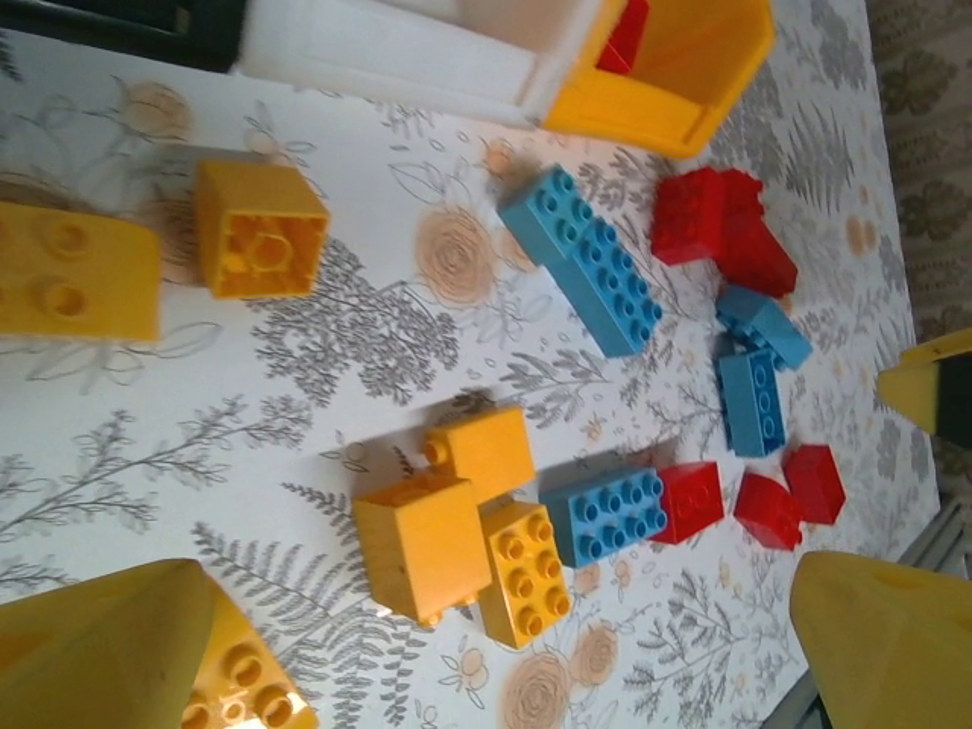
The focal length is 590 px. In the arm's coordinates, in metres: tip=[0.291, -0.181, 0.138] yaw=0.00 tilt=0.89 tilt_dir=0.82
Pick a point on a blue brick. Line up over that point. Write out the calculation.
Blue brick: pixel (609, 512)
Going straight down, the gripper lands at: (252, 521)
Error right in the picture ≈ 0.148 m
Error up in the picture ≈ -0.006 m
Picture right, in the arm's axes = (cos(yaw), sin(yaw)) = (cos(0.00), sin(0.00)) = (1.000, 0.000)
Picture up, in the arm's axes = (-sin(yaw), cos(yaw)) = (0.000, 1.000)
Move = error right × picture right + error up × picture up = 0.148 × (1.000, 0.000) + (-0.006) × (0.000, 1.000) = (0.148, -0.006) m
New position = tip + move = (0.291, -0.181) + (0.148, -0.006) = (0.439, -0.187) m
Distance to move = √(0.148² + (-0.006)²) = 0.148 m
Lined up to begin with (within 0.02 m)? 0.148 ≥ 0.02, so no
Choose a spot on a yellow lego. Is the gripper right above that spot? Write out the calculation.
Yellow lego: pixel (261, 219)
Going straight down, the gripper lands at: (252, 521)
Error right in the picture ≈ -0.010 m
Error up in the picture ≈ 0.091 m
Picture right, in the arm's axes = (cos(yaw), sin(yaw)) = (cos(0.00), sin(0.00)) = (1.000, 0.000)
Picture up, in the arm's axes = (-sin(yaw), cos(yaw)) = (0.000, 1.000)
Move = error right × picture right + error up × picture up = -0.010 × (1.000, 0.000) + 0.091 × (0.000, 1.000) = (-0.010, 0.091) m
New position = tip + move = (0.291, -0.181) + (-0.010, 0.091) = (0.281, -0.090) m
Distance to move = √((-0.010)² + 0.091²) = 0.092 m
Lined up (within 0.02 m)? 0.092 ≥ 0.02, so no
